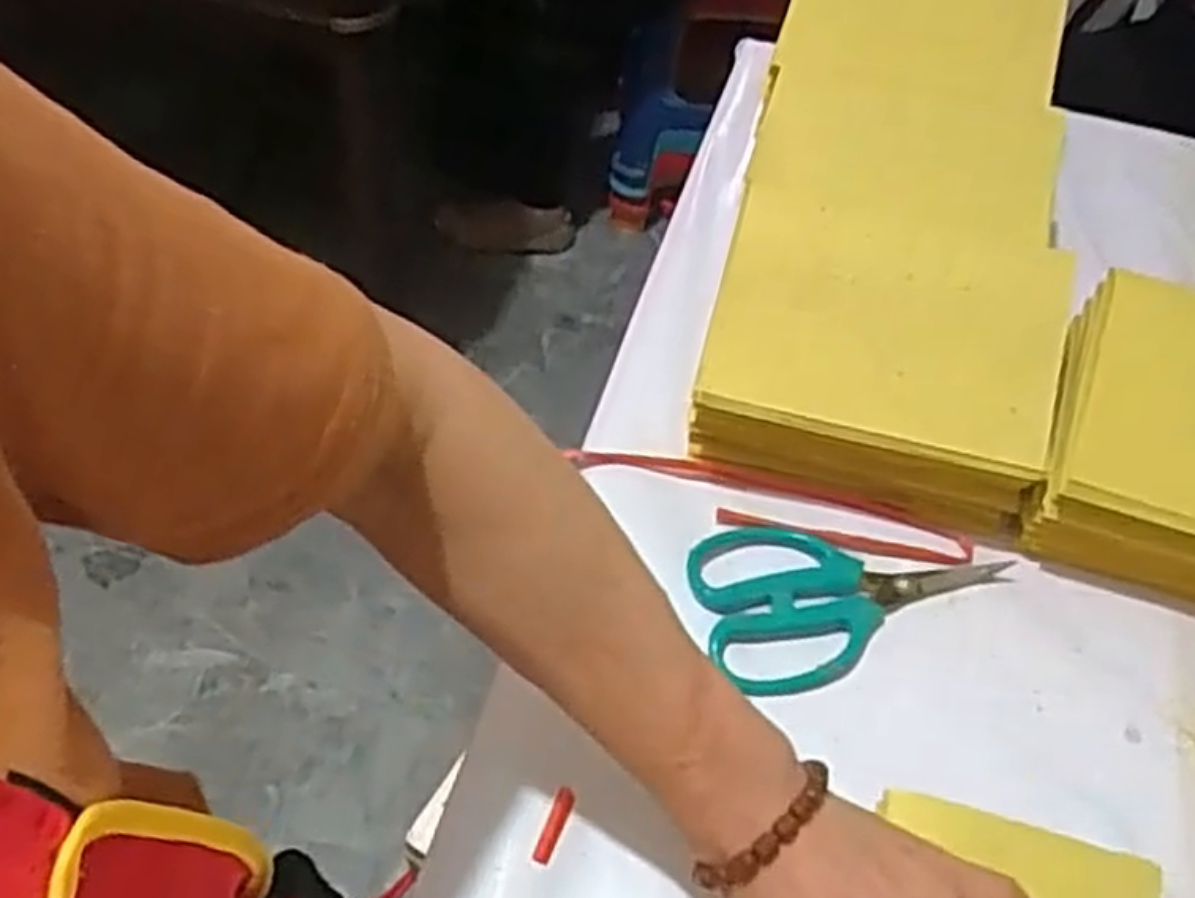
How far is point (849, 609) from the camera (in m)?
0.520
